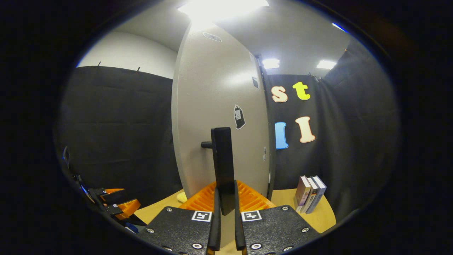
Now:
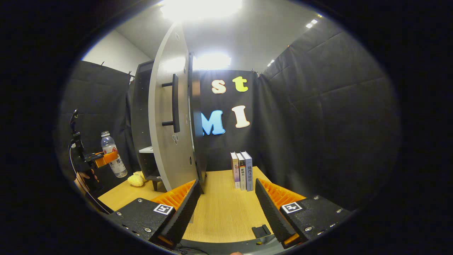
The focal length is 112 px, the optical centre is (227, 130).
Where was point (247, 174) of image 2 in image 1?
[315, 201]
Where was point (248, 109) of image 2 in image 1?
[313, 122]
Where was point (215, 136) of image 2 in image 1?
[277, 151]
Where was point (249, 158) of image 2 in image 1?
[323, 187]
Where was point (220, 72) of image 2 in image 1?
[278, 77]
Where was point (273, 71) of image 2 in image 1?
[336, 77]
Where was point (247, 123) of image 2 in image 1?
[313, 137]
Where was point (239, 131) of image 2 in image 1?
[303, 146]
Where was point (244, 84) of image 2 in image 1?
[305, 91]
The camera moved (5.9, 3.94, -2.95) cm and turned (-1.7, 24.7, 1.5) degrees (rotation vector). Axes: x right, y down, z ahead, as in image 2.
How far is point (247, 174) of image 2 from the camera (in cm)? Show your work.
In image 1: (315, 201)
Lens distortion: too large to triangulate
Estimated depth ≈ 20.3 cm
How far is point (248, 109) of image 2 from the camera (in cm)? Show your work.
In image 1: (313, 122)
Lens distortion: too large to triangulate
Estimated depth ≈ 42.1 cm
